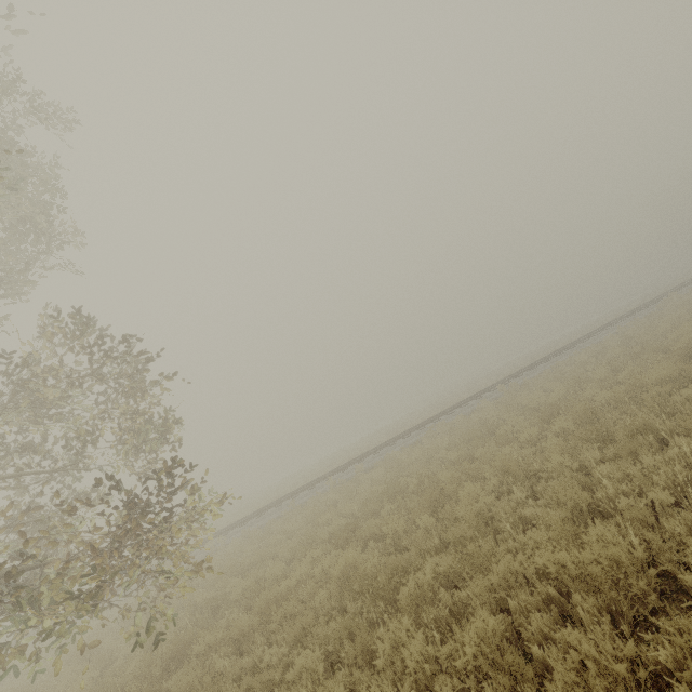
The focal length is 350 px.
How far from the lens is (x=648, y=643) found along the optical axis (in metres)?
3.24

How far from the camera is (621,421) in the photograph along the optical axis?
26.8 ft

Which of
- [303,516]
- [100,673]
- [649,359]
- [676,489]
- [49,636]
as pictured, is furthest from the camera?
[303,516]

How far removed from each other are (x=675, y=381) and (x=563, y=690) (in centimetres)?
913

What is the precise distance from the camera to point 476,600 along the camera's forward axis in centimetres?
458

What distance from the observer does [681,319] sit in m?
15.5

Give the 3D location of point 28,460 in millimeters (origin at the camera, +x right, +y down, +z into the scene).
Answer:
(-9810, 3526, 10695)

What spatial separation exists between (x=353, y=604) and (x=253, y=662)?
2013 millimetres

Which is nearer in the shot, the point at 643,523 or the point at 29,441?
the point at 643,523

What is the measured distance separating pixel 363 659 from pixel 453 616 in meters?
1.33

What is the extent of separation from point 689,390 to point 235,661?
1016 centimetres

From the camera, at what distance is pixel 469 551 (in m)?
5.09

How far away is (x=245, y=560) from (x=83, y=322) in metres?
9.03

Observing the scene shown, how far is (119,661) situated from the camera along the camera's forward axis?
9.16 metres

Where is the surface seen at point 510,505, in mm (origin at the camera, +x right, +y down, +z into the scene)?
(3126, 3023, 6559)

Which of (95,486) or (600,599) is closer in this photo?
(600,599)

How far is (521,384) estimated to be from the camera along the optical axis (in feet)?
68.5

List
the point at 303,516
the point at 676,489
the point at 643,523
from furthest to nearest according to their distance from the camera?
1. the point at 303,516
2. the point at 676,489
3. the point at 643,523

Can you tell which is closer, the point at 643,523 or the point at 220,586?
the point at 643,523

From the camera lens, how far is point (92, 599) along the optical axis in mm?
5965

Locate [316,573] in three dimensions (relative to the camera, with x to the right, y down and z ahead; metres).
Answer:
(-0.65, 4.98, 7.58)

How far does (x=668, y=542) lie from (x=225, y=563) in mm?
14263
